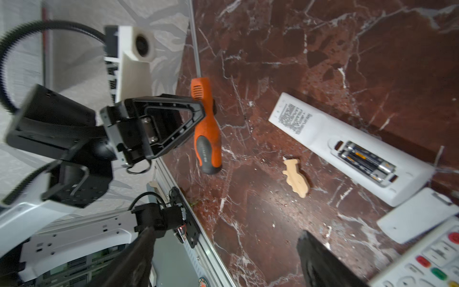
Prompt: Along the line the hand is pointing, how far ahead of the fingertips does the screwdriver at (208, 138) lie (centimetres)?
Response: 9.6 cm.

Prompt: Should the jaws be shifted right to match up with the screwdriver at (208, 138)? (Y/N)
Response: N.

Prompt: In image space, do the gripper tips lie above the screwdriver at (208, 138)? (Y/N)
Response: N.

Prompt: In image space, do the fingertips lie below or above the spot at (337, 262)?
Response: Above.

